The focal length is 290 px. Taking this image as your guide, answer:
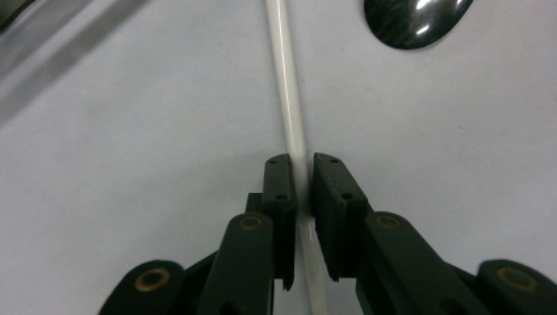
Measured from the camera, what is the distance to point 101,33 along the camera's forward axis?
10.6 cm

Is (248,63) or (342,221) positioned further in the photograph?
(248,63)

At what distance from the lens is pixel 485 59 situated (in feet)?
0.349

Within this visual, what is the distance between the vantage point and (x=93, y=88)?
0.351 feet

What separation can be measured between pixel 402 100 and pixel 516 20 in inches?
2.01

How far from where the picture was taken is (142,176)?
109 millimetres

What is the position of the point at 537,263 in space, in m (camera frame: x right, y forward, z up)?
(0.103, 0.112, -0.042)

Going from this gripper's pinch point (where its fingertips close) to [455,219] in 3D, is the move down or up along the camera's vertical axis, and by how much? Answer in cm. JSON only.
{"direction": "down", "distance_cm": 1.8}

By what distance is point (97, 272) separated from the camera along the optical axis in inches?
4.39

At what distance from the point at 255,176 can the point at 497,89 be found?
9.8cm

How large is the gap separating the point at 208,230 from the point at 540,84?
0.138 metres

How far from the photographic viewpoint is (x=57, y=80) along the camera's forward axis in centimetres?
10.7

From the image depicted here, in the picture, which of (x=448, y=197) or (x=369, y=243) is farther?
(x=448, y=197)

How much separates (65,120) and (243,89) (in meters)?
0.069

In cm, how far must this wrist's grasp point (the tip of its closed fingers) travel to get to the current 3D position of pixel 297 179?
1.8

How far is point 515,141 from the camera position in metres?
0.108

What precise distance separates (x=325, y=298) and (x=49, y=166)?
0.118 metres

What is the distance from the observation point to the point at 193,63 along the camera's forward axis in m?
0.106

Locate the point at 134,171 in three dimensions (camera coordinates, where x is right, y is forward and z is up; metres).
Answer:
(-0.055, 0.109, -0.006)

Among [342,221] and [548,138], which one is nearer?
[342,221]

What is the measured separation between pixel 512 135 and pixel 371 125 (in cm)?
5.5

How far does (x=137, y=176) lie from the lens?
10.9 cm

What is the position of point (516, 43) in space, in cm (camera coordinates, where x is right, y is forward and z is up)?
(9.0, 10.6, 4.2)

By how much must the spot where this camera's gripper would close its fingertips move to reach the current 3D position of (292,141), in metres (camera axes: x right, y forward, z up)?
(-0.005, -0.005, 0.013)

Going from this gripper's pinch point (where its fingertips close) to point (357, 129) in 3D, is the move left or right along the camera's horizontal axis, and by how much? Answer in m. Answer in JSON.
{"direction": "right", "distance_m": 0.020}
